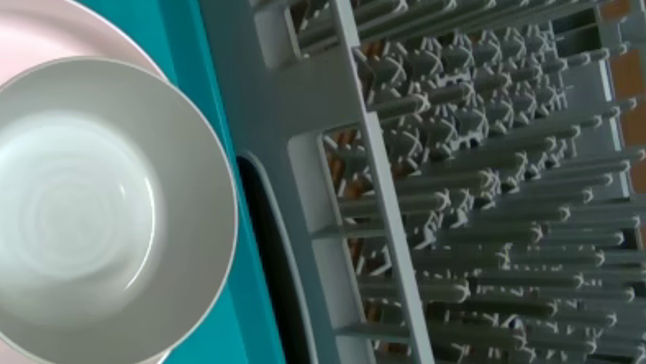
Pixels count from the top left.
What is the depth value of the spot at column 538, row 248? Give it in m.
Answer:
Along the camera's viewing axis, the spot at column 538, row 248 is 0.494 m out.
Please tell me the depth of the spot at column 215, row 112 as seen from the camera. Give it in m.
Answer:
The spot at column 215, row 112 appears at a camera distance of 0.283 m.
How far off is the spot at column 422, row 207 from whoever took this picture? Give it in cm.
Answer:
The z-distance from the camera to the spot at column 422, row 207 is 37.2 cm.
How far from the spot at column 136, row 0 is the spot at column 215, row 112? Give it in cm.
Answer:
Between the spot at column 215, row 112 and the spot at column 136, row 0, the distance is 7.0 cm.
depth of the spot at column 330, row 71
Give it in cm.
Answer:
The camera sees the spot at column 330, row 71 at a depth of 24.5 cm.
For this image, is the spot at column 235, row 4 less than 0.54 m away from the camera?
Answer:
yes
